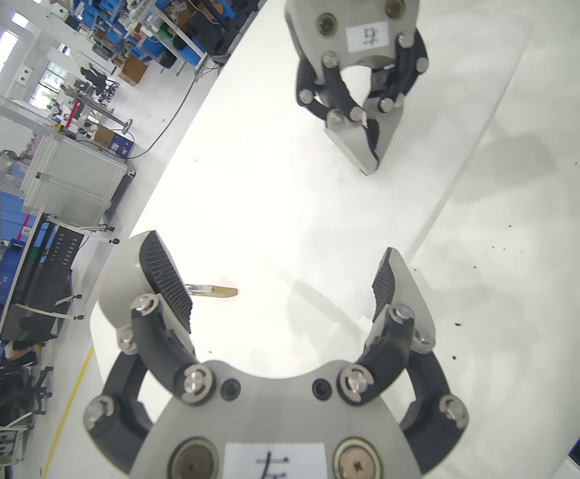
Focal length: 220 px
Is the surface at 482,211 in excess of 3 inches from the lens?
Yes.
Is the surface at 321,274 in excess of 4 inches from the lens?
Yes.
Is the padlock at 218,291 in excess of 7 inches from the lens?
Yes.
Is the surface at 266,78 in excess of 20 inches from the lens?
No.
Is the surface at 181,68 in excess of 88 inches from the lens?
Yes.
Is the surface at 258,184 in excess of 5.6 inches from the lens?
Yes.
